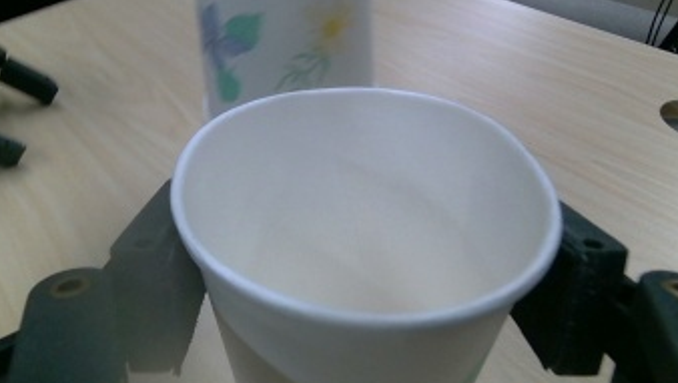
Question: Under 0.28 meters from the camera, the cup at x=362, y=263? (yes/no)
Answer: Yes.

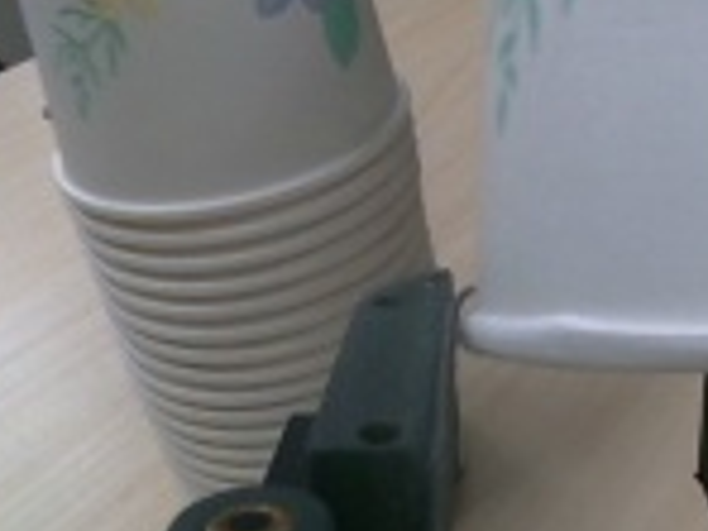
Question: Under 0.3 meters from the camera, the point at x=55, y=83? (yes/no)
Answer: Yes.

